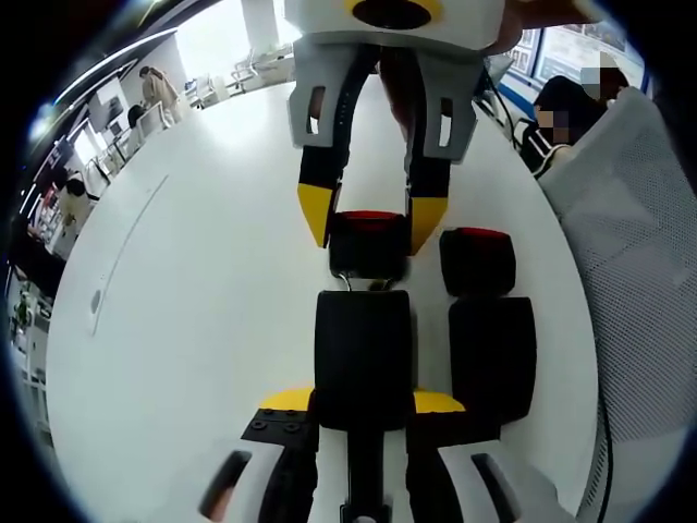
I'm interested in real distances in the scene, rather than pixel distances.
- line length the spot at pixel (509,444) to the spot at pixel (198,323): 9 inches
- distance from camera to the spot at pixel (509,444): 4 inches
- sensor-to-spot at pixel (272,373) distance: 5 inches
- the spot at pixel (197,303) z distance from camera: 6 inches
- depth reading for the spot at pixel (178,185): 9 inches
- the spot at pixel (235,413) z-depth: 4 inches
